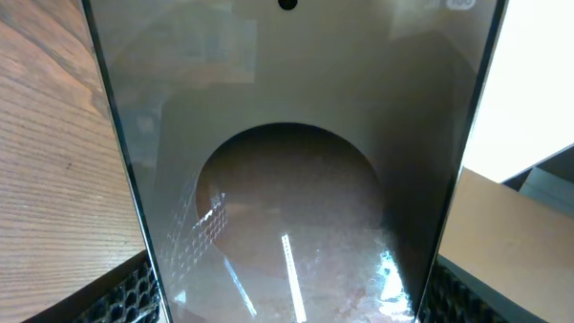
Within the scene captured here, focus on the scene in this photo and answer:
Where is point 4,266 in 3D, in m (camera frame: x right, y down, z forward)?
(-0.174, 0.064, 0.193)

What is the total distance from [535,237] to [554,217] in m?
0.071

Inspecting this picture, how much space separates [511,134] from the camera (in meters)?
0.615

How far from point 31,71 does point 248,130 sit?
0.146 metres

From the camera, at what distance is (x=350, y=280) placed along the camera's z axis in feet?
0.286

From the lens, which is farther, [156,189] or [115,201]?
[115,201]

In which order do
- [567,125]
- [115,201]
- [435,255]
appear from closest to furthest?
1. [435,255]
2. [115,201]
3. [567,125]

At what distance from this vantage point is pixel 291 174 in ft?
0.246

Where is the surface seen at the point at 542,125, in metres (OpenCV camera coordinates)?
(0.452, -0.063, 0.534)

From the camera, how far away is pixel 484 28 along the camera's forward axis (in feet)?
0.190

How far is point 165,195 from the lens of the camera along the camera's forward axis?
3.06 inches

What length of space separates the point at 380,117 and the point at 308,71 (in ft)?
0.062

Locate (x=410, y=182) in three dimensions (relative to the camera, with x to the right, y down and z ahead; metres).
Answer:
(0.030, 0.005, 0.074)

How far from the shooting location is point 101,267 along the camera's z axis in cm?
26.4

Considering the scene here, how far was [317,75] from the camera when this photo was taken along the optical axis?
2.58 inches

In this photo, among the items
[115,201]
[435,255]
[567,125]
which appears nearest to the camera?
[435,255]

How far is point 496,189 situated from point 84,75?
0.966 m

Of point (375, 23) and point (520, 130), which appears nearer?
point (375, 23)

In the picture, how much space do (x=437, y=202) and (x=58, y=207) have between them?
0.225 metres

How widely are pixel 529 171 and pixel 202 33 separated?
100.1 cm

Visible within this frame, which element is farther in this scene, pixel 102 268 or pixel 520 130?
pixel 520 130

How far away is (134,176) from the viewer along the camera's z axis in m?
0.076

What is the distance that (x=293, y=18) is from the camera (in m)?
0.061
